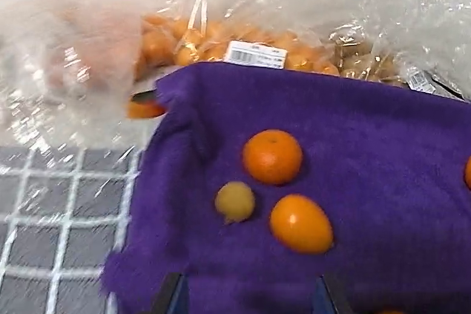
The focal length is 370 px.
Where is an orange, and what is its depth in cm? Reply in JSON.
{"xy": [298, 223], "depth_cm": 22.2}
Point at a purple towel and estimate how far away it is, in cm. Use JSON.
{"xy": [419, 245], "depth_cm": 25.2}
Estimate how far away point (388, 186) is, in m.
0.285
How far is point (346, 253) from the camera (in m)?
0.241
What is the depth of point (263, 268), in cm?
22.3
